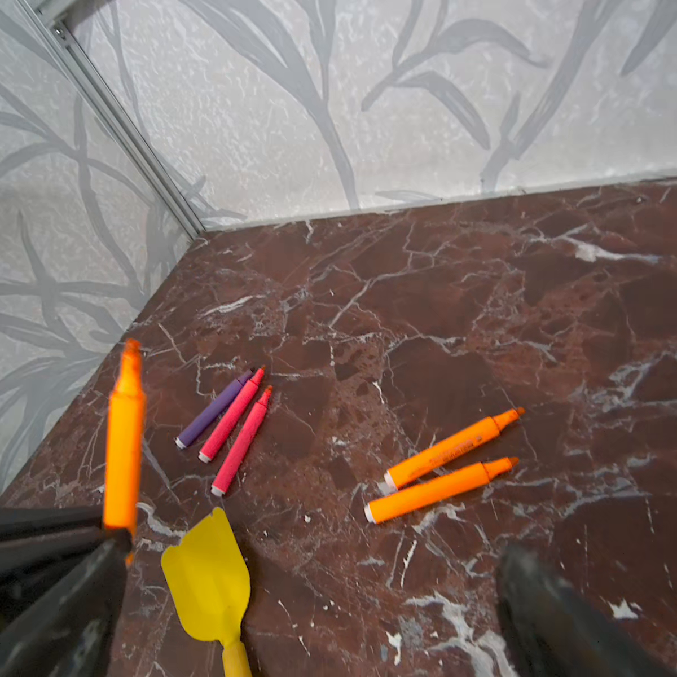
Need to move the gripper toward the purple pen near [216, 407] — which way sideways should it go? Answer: left
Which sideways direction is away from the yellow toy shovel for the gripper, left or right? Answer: right
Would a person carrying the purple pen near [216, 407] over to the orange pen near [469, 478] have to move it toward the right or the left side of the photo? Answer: right
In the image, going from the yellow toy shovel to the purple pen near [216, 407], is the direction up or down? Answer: up
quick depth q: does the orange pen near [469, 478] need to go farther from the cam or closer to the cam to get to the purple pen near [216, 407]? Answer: farther
